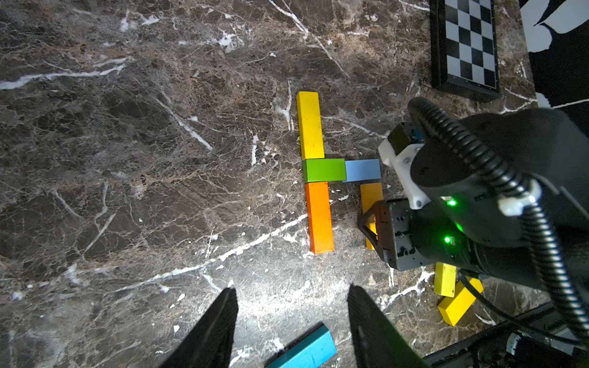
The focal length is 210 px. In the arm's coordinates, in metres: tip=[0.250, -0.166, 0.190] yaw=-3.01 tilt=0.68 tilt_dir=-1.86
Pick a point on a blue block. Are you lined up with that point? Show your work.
Blue block: pixel (363, 170)
Where the gripper would land, going straight down: (246, 242)
Gap right in the image ≈ 0.165 m
Gap up in the image ≈ 0.090 m
Image right, in the arm's axes = (cos(yaw), sin(yaw)) = (cos(-3.01), sin(-3.01)) = (-0.991, -0.131)
Image up, in the arm's axes = (-sin(yaw), cos(yaw)) = (0.131, -0.991)
Move = gap right × image right + gap up × image up = 0.165 × (-0.991, -0.131) + 0.090 × (0.131, -0.991) = (-0.152, -0.111) m
New position = tip + move = (0.250, -0.166) + (-0.152, -0.111) = (0.098, -0.277) m
Length of the move = √((-0.152)² + (-0.111)²) = 0.188 m
Lined up (within 0.02 m)? 0.188 ≥ 0.02, so no
